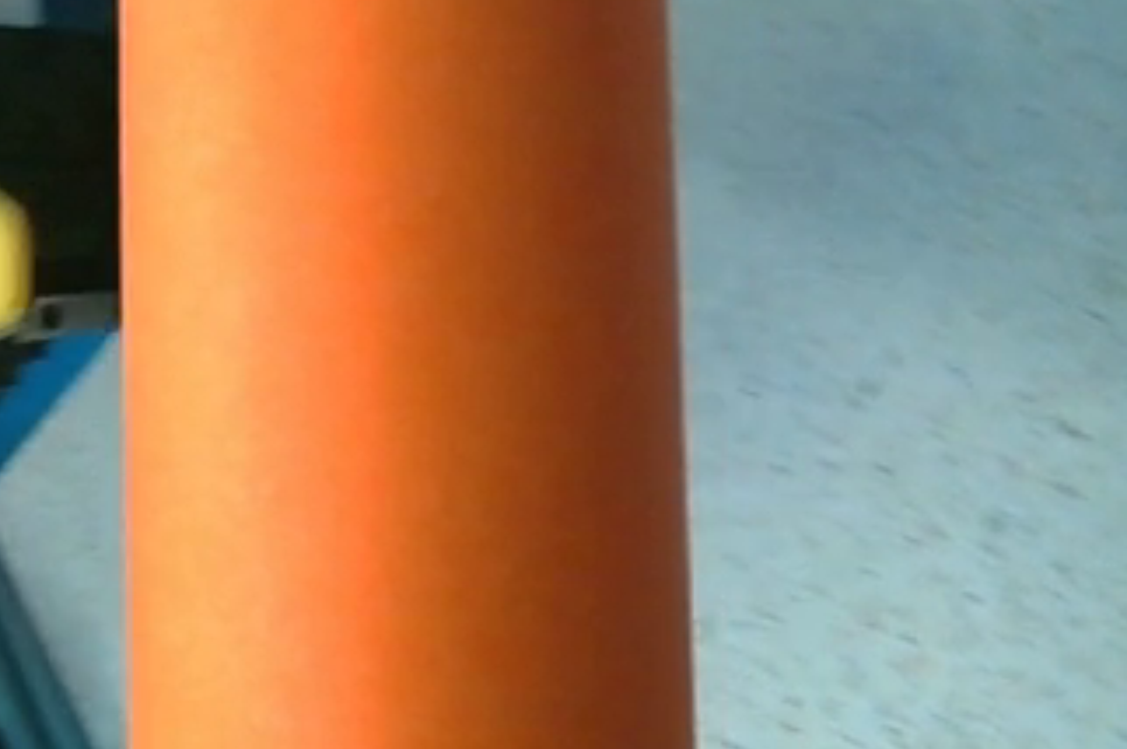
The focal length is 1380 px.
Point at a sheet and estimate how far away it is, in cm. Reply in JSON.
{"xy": [393, 222], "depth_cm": 5.6}
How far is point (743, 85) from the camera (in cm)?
53.2
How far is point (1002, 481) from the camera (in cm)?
38.7
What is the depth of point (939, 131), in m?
0.463
